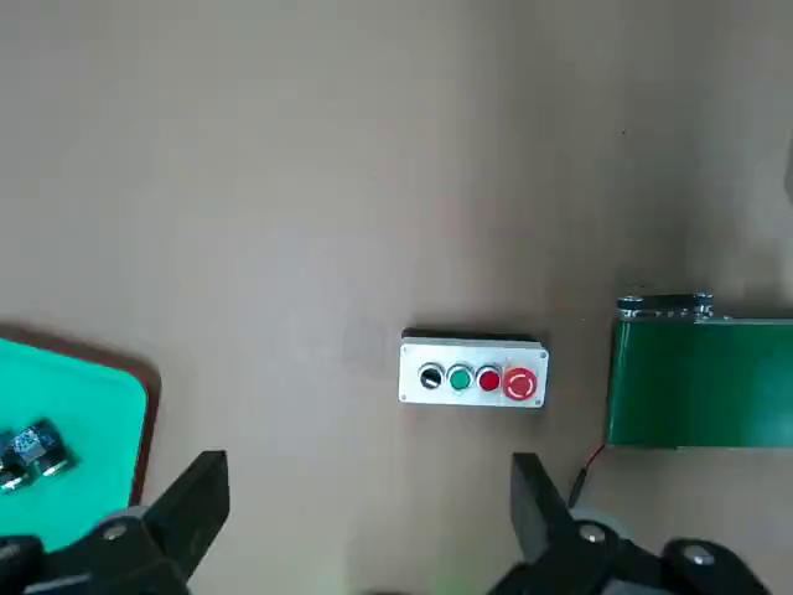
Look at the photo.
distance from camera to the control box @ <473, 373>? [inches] It's 21.7in away.
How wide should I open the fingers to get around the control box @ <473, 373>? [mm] Around 79mm across.
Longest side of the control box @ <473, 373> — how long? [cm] I make the control box @ <473, 373> about 17.1cm.
